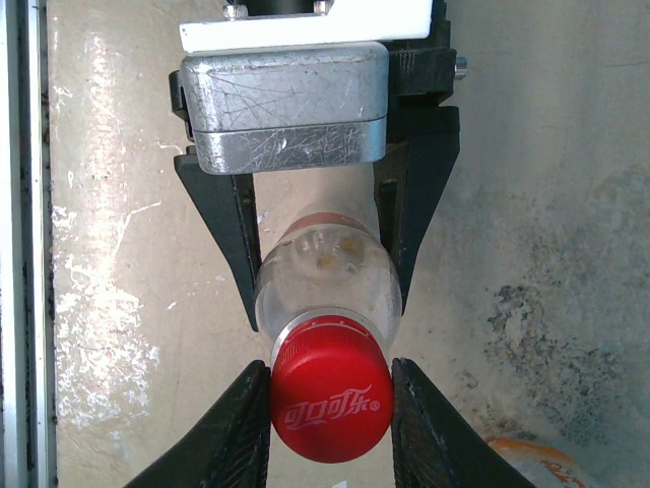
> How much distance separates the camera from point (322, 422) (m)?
0.093 meters
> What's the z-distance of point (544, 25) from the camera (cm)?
35.2 centimeters
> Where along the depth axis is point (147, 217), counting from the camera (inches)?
12.4 inches
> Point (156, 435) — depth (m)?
0.328 meters
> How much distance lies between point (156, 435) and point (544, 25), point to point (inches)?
19.2 inches
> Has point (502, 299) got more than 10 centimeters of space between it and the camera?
yep
